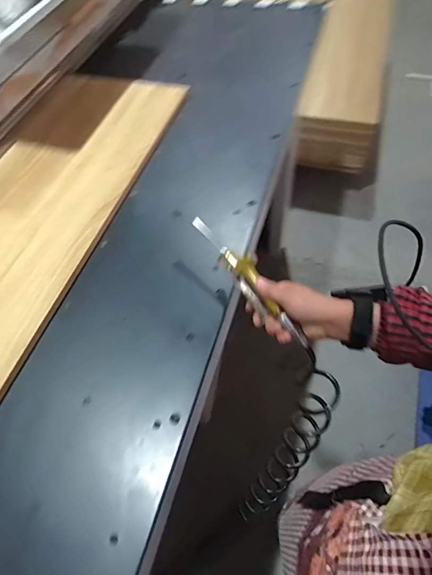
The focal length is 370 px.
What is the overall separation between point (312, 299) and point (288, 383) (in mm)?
575

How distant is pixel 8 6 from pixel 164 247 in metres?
0.465

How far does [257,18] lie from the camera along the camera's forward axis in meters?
1.089

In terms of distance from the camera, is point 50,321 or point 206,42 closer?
point 50,321

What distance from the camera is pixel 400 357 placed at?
1.450 feet

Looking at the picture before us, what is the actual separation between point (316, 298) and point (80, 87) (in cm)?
80.9

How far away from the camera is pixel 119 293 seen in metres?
0.604

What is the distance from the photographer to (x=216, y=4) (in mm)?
1133

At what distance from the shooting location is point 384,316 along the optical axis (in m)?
0.428

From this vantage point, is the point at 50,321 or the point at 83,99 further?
the point at 83,99

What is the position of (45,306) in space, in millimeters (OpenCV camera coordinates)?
(-266, 29, 584)

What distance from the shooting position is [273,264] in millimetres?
1582

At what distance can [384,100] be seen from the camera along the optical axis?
1643mm

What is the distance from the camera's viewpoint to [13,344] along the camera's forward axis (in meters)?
0.554

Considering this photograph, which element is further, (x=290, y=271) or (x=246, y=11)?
(x=290, y=271)

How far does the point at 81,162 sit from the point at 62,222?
6.14 inches

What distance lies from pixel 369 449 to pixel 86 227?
4.052 ft

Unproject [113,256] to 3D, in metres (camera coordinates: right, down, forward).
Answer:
(-0.174, -0.052, 0.636)

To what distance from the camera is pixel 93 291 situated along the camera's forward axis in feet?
1.989

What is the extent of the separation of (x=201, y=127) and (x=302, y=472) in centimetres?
117.1

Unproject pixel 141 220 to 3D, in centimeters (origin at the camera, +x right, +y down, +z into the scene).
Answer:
(-13.1, -11.9, 66.2)

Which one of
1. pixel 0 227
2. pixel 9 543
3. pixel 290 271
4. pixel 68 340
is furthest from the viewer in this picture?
pixel 290 271

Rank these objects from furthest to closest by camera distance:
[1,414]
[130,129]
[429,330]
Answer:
[130,129], [1,414], [429,330]
